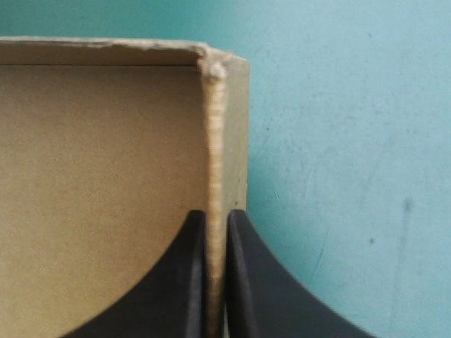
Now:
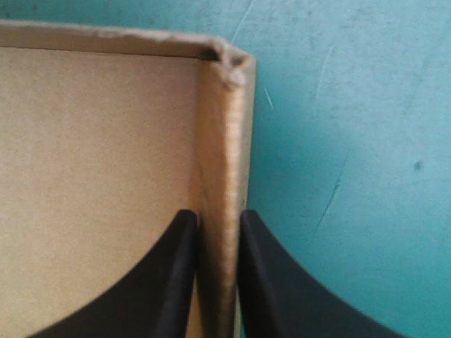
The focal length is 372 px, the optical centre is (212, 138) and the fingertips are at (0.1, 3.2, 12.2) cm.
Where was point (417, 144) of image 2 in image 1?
[370, 227]
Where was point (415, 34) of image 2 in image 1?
[362, 162]
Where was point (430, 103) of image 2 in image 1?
[375, 202]
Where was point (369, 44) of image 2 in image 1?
[335, 167]
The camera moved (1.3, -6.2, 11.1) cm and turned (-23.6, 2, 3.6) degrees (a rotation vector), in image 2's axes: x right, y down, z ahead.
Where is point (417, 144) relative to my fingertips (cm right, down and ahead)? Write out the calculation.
Match in image 1: (370, 227)
Lens distortion: small
With the camera's turn undone = (370, 227) rotated by (23.6, -2, -3.6) degrees = (354, 62)
Shift in y = 62 - 144 = -82 px
Pixels from centre = 62 - 138 = -76 px
Depth = (focal length * move down - pixels from centre * move ahead) / shift = (372 * (-6.2) - (-76) * 11.1) / (-82) = (-2306.4 - (-843.6)) / (-82) = -1462.8 / (-82) = 17.8 cm
Right of the camera ~ 9.6 cm
Down from the camera ~ 0.3 cm
From the fingertips = (right, down, depth) - fingertips = (9.6, 0.3, 17.8) - (0.1, 3.2, 12.2) = (9.5, -2.9, 5.6) cm
Would the fingertips close on that exact spot? no
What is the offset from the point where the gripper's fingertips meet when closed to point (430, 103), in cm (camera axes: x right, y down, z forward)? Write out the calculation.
Match in image 1: (375, 202)
Lens distortion: small
With the camera's turn undone = (375, 202) rotated by (23.6, -2, -3.6) degrees = (362, 36)
Shift in x = 362 - 430 = -68 px
Pixels from centre = 362 - 212 = 150 px
Depth = (focal length * move right - pixels from centre * move ahead) / shift = (372 * 1.3 - 150 * 11.1) / (-68) = (483.6 - 1665) / (-68) = -1181.4 / (-68) = 17.4 cm
Right of the camera = (x - centre x) * depth / focal length = (430 - 212) * 17.4 / 372 = 10.2 cm
Down from the camera = (y - centre y) * depth / focal length = (103 - 138) * 17.4 / 372 = -1.6 cm
From the fingertips = (right, down, depth) - fingertips = (10.2, -1.6, 17.4) - (0.1, 3.2, 12.2) = (10.1, -4.8, 5.2) cm
Would the fingertips close on that exact spot? no
